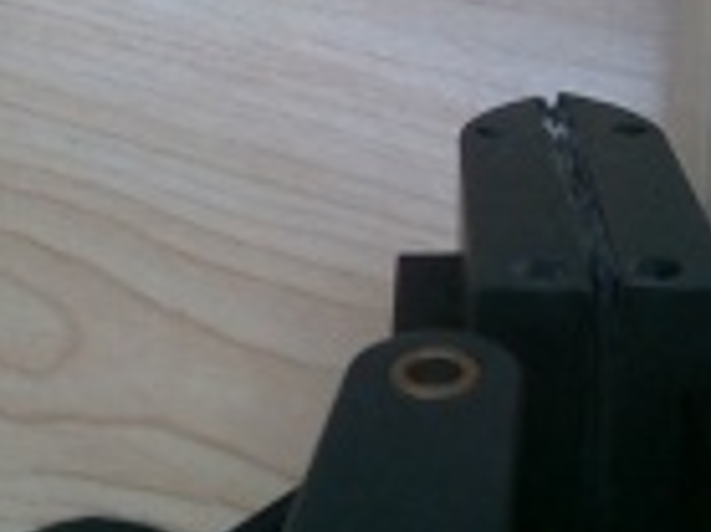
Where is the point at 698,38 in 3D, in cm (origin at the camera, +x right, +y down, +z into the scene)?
(3.8, -2.5, 11.8)

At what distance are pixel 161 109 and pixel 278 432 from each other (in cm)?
4.7

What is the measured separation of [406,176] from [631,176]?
57 mm

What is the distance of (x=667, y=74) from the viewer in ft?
0.458

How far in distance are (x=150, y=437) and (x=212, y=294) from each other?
0.019 meters

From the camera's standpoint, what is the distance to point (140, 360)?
14.8 centimetres

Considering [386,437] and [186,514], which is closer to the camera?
[386,437]

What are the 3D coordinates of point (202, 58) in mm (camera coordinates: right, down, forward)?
(-21, -29, 155)

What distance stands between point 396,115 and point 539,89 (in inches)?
0.76

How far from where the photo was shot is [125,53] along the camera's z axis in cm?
15.8

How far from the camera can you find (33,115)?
6.26 inches

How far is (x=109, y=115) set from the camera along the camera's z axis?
15.6 centimetres

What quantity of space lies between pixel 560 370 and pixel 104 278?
3.39 inches

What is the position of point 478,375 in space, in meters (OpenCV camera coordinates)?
(0.008, 0.007, 0.073)

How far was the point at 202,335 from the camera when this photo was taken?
14.7cm

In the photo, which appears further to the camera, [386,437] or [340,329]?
[340,329]

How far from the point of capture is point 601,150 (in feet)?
0.312

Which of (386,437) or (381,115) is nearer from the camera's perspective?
(386,437)

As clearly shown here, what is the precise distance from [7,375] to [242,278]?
0.033 meters

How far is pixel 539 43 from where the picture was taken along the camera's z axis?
0.144 meters

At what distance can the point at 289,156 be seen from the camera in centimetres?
14.9
